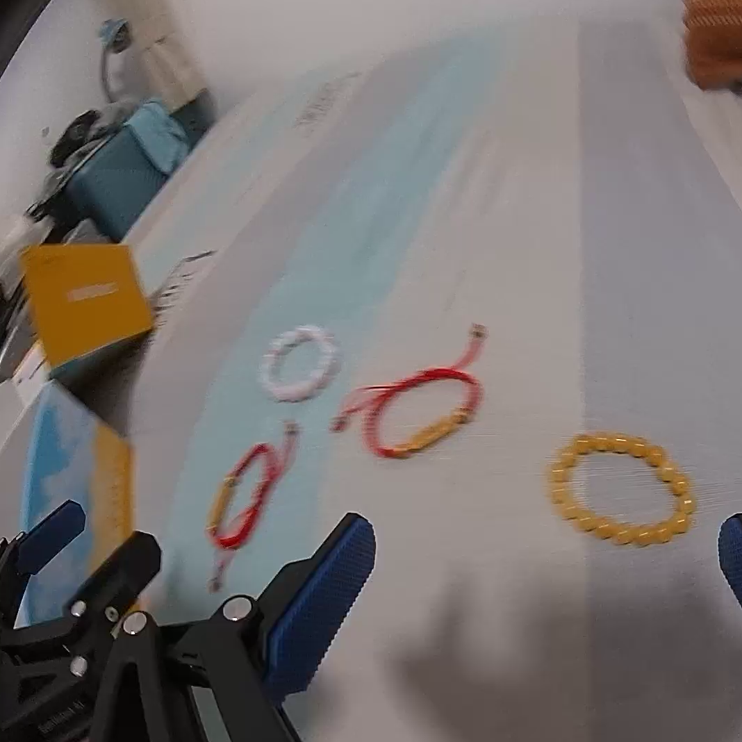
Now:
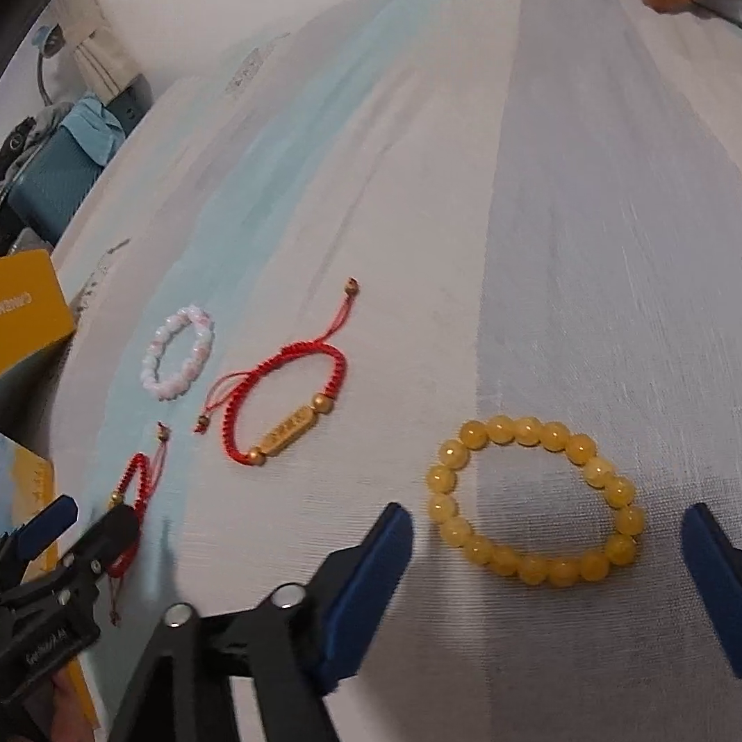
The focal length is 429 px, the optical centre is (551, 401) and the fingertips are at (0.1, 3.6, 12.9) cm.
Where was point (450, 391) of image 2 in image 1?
[563, 413]
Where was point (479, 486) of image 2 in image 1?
[586, 478]
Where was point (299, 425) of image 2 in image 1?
[442, 430]
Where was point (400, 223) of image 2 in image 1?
[510, 281]
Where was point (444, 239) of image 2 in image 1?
[548, 299]
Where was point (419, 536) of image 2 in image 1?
[541, 511]
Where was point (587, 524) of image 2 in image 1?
[659, 505]
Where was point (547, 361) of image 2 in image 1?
[632, 396]
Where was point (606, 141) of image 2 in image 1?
[666, 224]
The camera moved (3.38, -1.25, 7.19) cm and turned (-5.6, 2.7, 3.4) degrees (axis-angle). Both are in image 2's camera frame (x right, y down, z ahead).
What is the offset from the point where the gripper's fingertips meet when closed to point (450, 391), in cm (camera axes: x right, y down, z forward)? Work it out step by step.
Match in image 1: (563, 413)
Lens distortion: small
Without the rotation = (563, 413) rotated by (5.6, -2.7, -3.4) degrees = (542, 371)
Disparity in x = 542 - 450 = 92 px
Pixels from centre = 542 - 551 = -9 px
Depth = (focal length · move right - pixels from centre · move ahead) / disparity = (429 · 3.38 - (-9) · 7.19) / 92 = (1450.02 - (-64.71)) / 92 = 1514.73 / 92 = 16.5 cm
Right of the camera = (x - centre x) · depth / focal length = (450 - 551) · 16.5 / 429 = -3.9 cm
Down from the camera = (y - centre y) · depth / focal length = (391 - 401) · 16.5 / 429 = -0.4 cm
From the fingertips = (right, down, depth) - fingertips = (-3.9, -0.4, 16.5) - (0.1, 3.6, 12.9) = (-4.0, -4.0, 3.6) cm
If I closed now, would that point be between the fingertips? no
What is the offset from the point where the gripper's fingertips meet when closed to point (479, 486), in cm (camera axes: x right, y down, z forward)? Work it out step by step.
Match in image 1: (586, 478)
Lens distortion: small
Without the rotation = (586, 478) rotated by (5.6, -2.7, -3.4) degrees = (569, 434)
Disparity in x = 569 - 479 = 90 px
Pixels from centre = 569 - 551 = 18 px
Depth = (focal length · move right - pixels from centre · move ahead) / disparity = (429 · 3.38 - 18 · 7.19) / 90 = (1450.02 - 129.42) / 90 = 1320.6 / 90 = 14.7 cm
Right of the camera ≈ -2.6 cm
Down from the camera ≈ 3.0 cm
From the fingertips = (right, down, depth) - fingertips = (-2.6, 3.0, 14.7) - (0.1, 3.6, 12.9) = (-2.7, -0.6, 1.8) cm
If I closed now, would that point be between the fingertips? no
